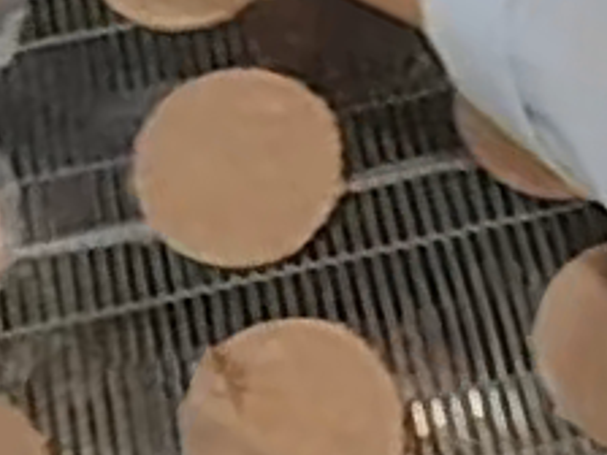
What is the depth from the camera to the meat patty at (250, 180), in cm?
64.4
